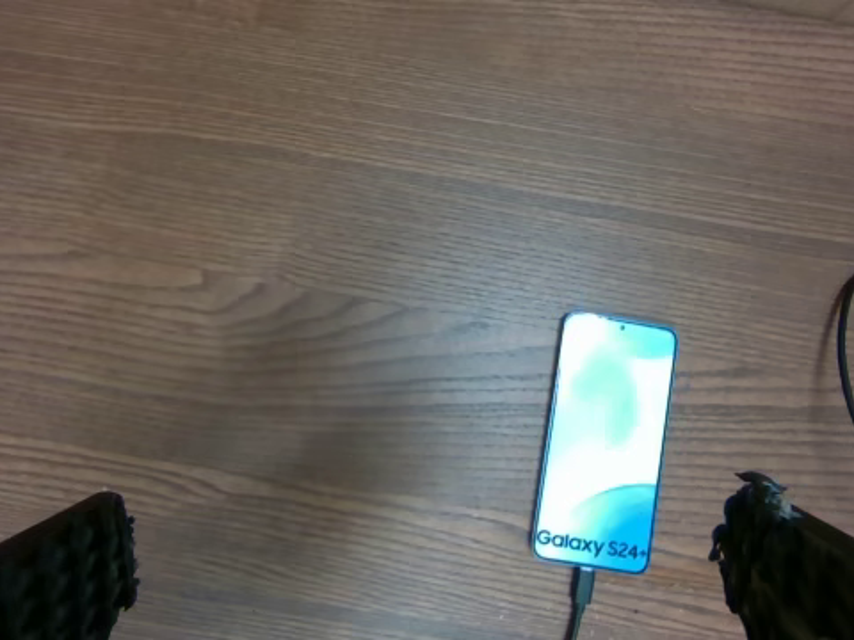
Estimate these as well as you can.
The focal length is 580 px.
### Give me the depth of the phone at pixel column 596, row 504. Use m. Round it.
0.36 meters.

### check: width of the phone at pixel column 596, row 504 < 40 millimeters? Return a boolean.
False

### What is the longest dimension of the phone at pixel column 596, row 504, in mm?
157 millimeters.

